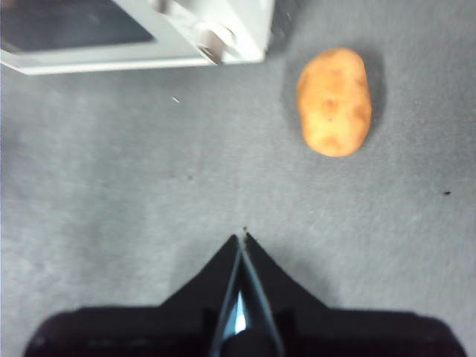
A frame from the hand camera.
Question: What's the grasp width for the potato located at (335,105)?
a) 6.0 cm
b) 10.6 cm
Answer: a

